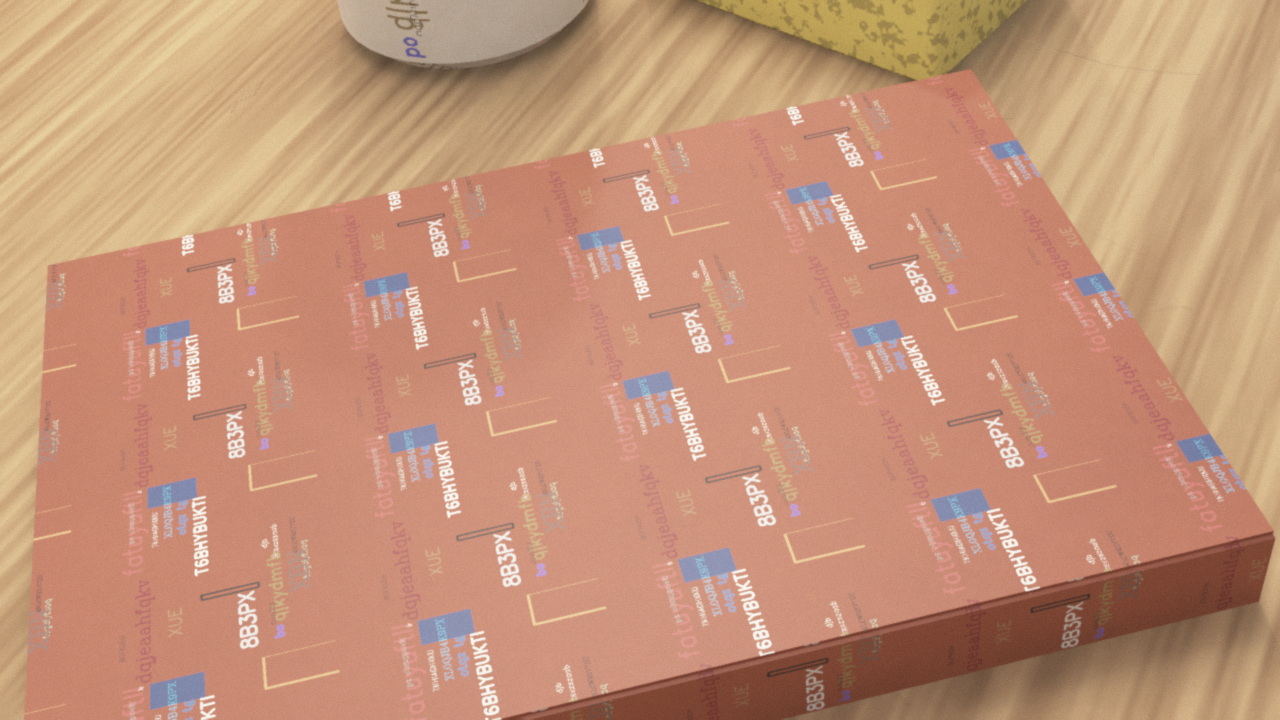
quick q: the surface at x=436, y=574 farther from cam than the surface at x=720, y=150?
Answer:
No
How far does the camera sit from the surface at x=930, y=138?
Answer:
About 0.418 metres
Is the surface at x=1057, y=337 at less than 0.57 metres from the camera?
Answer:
Yes
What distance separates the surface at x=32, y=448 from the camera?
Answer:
About 0.400 metres
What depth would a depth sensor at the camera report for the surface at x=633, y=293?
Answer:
About 0.388 metres
